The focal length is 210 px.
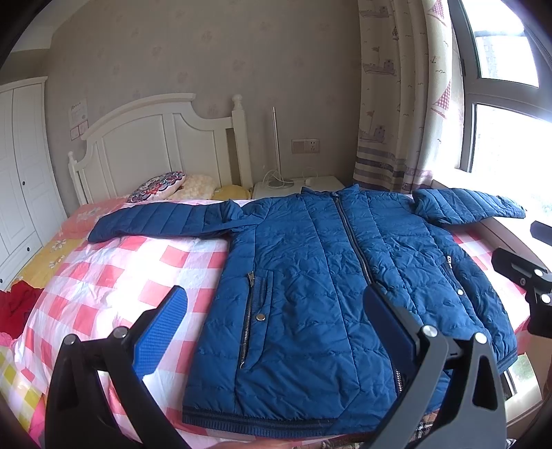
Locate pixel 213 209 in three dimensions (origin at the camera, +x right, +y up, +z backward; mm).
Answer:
(-165, 47, -551)

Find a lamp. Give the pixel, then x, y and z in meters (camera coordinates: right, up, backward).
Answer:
(281, 183), at (0.039, 0.255, -1.231)

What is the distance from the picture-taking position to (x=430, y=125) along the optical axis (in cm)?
50.1

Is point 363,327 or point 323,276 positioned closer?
point 363,327

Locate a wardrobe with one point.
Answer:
(21,173)

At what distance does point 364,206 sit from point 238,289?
404 millimetres

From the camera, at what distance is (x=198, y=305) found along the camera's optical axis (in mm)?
315

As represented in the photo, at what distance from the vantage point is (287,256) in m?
0.38

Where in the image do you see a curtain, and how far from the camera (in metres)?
(397, 104), 0.725 metres

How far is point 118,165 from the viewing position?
1.14 metres

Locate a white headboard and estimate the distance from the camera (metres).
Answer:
[155, 145], 1.116 metres

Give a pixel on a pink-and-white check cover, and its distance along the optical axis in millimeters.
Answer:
(104, 276), 302 millimeters

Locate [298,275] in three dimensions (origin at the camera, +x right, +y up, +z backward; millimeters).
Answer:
(38, -77, -334)

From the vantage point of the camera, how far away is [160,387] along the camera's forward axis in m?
0.18

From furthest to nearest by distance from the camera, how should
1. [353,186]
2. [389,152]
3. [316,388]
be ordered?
[389,152] → [353,186] → [316,388]

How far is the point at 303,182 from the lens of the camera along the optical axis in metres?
1.23

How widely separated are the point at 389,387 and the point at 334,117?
4.325 ft

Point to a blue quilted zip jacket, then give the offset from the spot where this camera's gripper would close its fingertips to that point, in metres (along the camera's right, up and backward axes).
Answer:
[311, 276], offset (0.058, -0.044, -0.198)

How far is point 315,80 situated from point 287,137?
0.41 metres

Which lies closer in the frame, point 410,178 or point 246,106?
point 410,178

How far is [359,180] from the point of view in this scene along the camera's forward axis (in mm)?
1045

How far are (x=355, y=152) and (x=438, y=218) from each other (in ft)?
3.19

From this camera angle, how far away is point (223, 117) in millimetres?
1102
